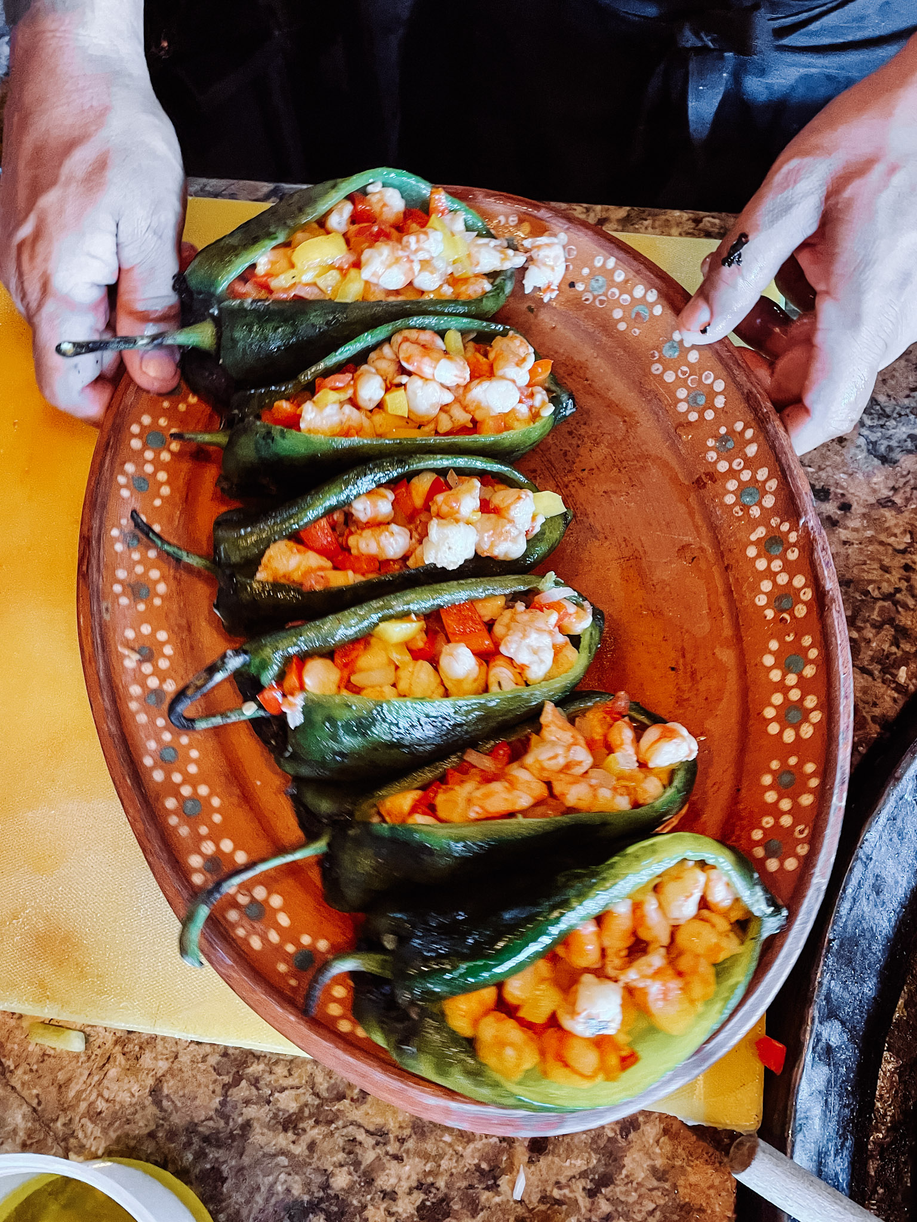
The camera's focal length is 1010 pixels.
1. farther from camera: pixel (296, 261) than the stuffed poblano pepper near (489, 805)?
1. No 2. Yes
2. Yes
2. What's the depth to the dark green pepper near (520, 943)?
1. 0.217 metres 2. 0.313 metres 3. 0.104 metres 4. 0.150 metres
2. 0.313 metres
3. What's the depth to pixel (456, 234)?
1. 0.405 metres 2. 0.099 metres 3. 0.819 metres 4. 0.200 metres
1. 0.405 metres
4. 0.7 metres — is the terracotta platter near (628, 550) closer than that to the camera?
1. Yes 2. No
1. Yes
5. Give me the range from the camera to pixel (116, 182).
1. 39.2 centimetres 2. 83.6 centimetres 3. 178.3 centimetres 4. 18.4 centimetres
1. 39.2 centimetres
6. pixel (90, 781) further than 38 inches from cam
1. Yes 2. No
2. No
